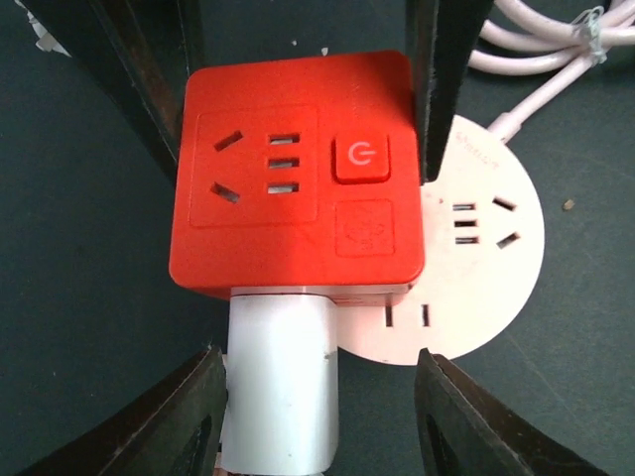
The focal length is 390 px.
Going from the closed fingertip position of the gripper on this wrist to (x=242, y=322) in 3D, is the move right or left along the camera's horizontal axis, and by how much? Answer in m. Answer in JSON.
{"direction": "left", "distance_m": 0.019}

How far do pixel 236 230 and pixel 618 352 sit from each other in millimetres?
157

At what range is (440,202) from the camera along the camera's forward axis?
14.5cm

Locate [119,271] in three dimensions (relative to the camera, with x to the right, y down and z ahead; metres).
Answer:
(-0.097, 0.015, 0.189)

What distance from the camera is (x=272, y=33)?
207 millimetres

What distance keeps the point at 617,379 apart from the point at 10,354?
0.269 meters

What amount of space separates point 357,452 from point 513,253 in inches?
3.91

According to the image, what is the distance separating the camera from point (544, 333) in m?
0.156

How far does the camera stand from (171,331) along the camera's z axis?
17.9cm

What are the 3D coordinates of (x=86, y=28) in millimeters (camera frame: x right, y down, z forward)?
(-44, -41, 74)

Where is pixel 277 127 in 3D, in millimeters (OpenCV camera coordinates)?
(-10, -27, 92)

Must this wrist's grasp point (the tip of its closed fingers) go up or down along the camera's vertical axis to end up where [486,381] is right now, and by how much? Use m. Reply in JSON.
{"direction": "down", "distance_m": 0.023}

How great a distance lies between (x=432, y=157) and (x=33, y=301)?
20.2 cm

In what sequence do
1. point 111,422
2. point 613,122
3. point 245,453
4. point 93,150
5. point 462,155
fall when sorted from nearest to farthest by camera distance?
point 111,422 → point 245,453 → point 462,155 → point 613,122 → point 93,150

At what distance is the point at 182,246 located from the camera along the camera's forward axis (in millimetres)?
89

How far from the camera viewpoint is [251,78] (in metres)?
0.096

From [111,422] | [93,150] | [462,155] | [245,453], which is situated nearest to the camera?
[111,422]

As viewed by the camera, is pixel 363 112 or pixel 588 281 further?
pixel 588 281

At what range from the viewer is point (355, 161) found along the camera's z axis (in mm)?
87

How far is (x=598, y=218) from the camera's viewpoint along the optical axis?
16.3cm

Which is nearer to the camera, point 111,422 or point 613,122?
point 111,422

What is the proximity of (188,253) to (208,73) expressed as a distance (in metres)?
0.046

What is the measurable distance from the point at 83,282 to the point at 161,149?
12.8cm

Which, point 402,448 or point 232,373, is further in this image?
point 402,448

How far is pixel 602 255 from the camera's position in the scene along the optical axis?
0.159m

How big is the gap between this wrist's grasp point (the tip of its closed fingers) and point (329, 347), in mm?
7

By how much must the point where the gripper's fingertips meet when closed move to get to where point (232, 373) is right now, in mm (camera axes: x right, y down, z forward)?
(-22, 0, 0)
